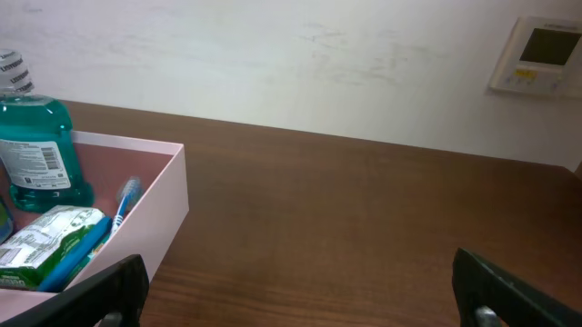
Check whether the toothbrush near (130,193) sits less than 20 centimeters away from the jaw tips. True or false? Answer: False.
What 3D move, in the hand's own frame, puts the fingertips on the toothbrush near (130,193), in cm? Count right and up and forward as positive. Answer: -17.3, -9.2, 20.3
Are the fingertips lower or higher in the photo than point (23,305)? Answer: Higher.
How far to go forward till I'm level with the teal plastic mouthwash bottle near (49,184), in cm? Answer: 20.0
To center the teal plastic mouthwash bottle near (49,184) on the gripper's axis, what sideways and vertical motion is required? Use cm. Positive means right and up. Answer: -25.6, -8.0
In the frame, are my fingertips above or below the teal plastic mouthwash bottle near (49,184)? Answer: Below.
